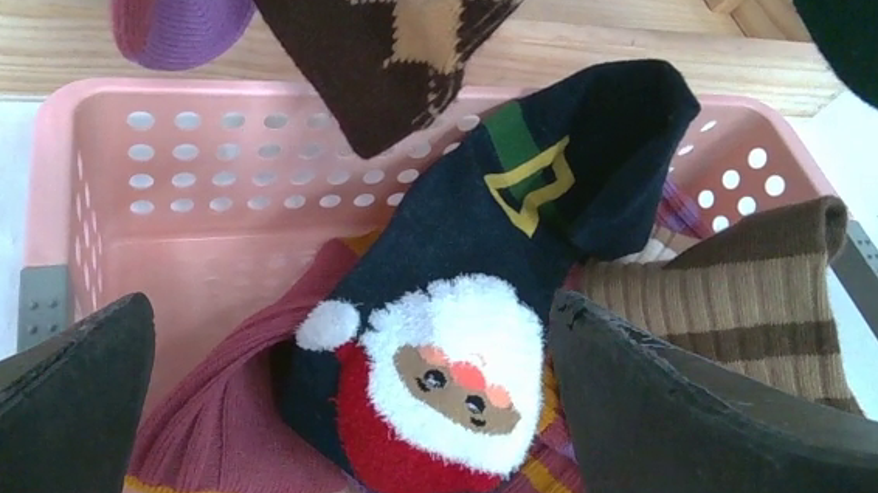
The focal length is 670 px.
Input: Is the pink basket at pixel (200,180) on the left or right of the gripper as seen in the photo?
Output: left
Input: Forward distance along the approach axis, fingertips to the pink basket?
Output: 9.1 centimetres
